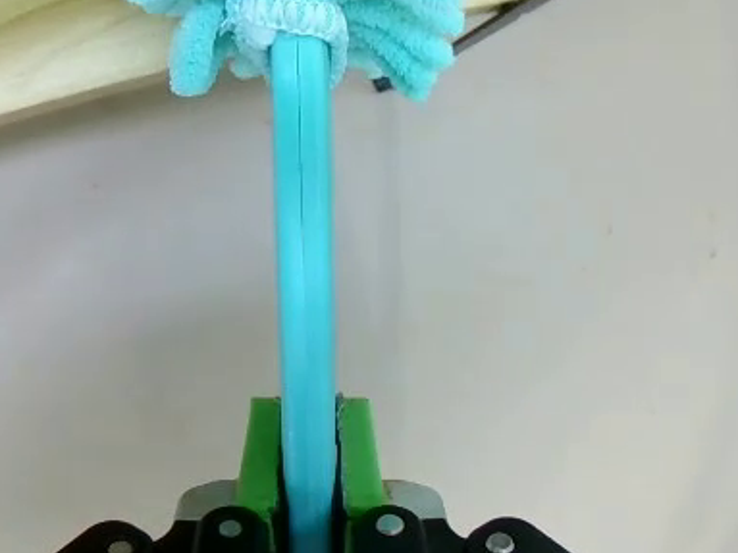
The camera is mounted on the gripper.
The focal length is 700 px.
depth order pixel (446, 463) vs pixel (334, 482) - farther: Pixel (446, 463)
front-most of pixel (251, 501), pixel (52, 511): Pixel (251, 501)
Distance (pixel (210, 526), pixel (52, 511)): 28.0 cm
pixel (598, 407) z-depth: 39.5 cm
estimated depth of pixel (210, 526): 10.4 cm
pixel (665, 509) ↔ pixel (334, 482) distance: 37.8 cm
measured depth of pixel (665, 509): 41.8 cm
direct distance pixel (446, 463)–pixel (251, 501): 27.5 cm
